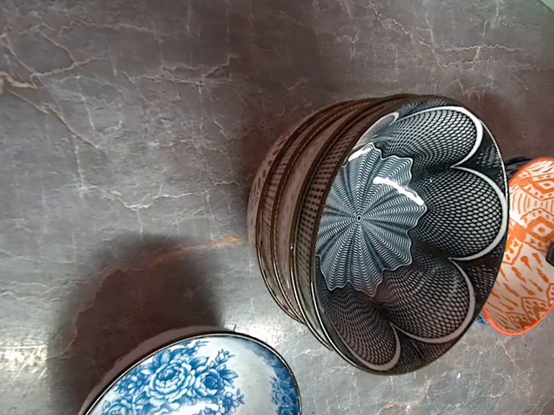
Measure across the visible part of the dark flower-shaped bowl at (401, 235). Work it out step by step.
True span ≈ 11.3 cm
Edge pixels: (365, 100), (396, 373)
Span in pixels = √((396 − 365)² + (373 − 100)²) = 275 px
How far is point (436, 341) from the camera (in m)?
0.204
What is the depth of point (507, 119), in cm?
37.0
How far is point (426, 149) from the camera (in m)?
0.208
